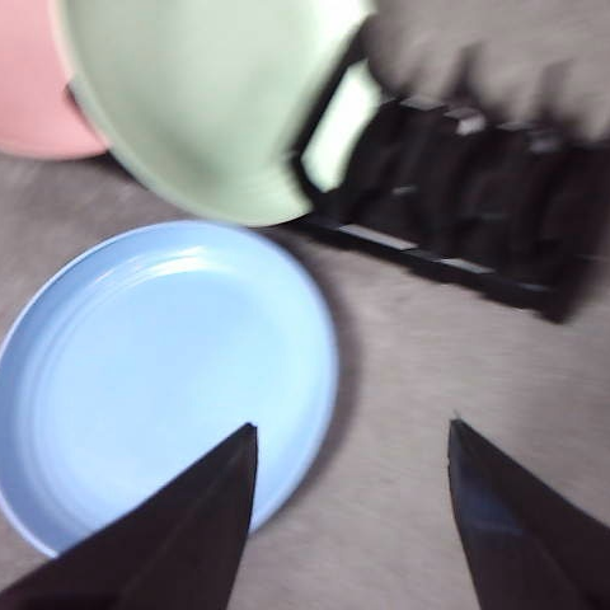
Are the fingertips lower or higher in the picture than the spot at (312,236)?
lower
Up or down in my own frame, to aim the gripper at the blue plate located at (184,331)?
down
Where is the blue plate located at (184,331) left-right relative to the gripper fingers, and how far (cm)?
left by 10
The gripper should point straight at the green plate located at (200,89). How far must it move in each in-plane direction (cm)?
left by 9, up by 7
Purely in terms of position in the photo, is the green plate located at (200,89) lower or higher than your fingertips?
higher
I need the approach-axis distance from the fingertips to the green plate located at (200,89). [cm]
25
